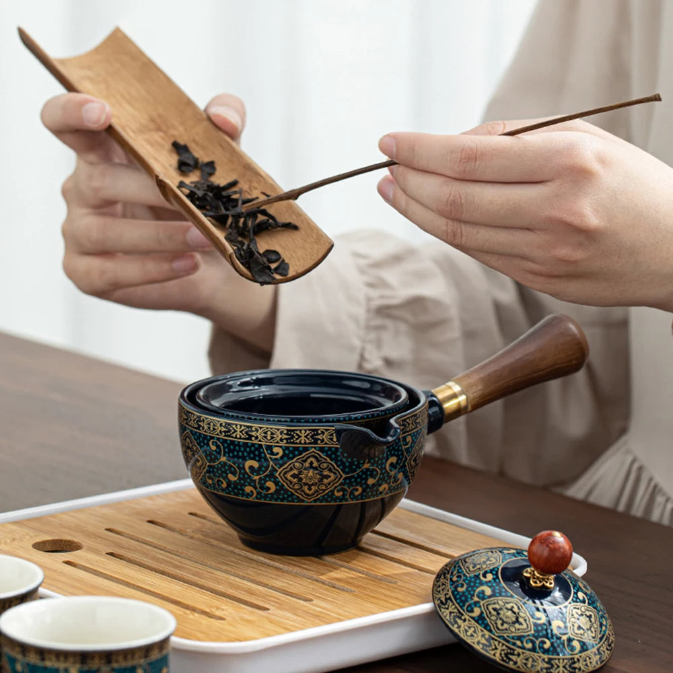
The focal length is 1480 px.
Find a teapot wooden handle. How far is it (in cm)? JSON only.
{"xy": [518, 367], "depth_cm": 61.3}
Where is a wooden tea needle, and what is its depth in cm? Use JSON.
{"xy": [384, 164], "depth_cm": 60.3}
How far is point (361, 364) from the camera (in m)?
0.805
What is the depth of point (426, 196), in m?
0.594
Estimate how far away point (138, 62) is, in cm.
78.7
